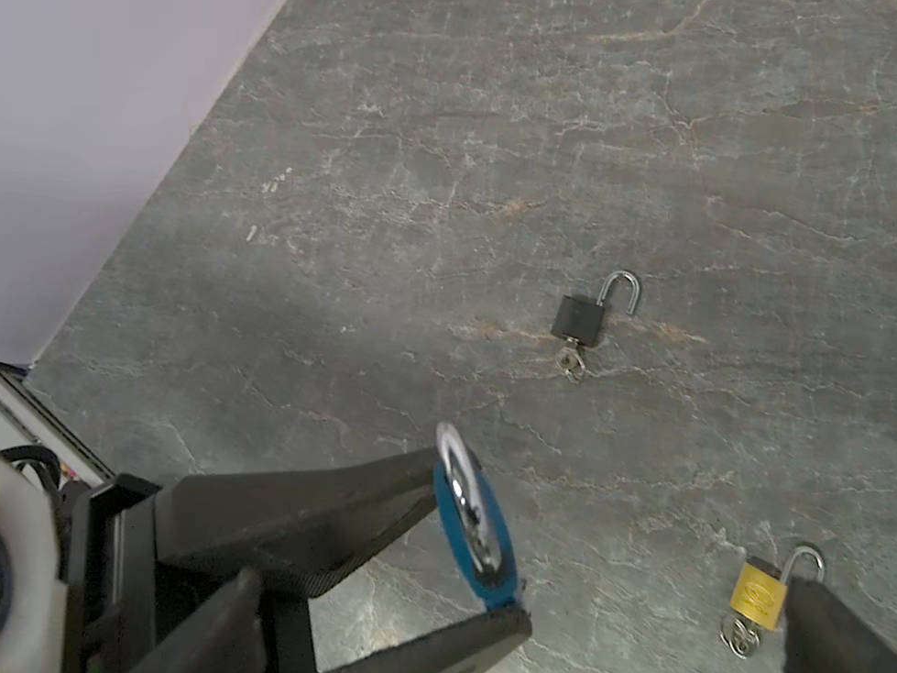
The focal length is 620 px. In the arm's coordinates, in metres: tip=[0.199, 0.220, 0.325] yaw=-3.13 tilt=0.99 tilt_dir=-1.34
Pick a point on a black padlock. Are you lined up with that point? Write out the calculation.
Black padlock: at (576, 314)
Going straight down, the gripper lands at: (689, 611)
Offset right in the picture ≈ -0.054 m
Offset up in the picture ≈ 0.179 m
Picture right, in the arm's axes = (cos(yaw), sin(yaw)) = (cos(-3.13), sin(-3.13)) = (-1.000, -0.012)
Picture up, in the arm's axes = (-sin(yaw), cos(yaw)) = (0.012, -1.000)
Move = offset right × picture right + offset up × picture up = -0.054 × (-1.000, -0.012) + 0.179 × (0.012, -1.000) = (0.056, -0.178) m
Goal = tip + move = (0.199, 0.220) + (0.056, -0.178) = (0.255, 0.042) m
Distance to move = √(0.056² + (-0.178)²) = 0.187 m
Lined up (within 0.02 m)? 0.187 ≥ 0.02, so no
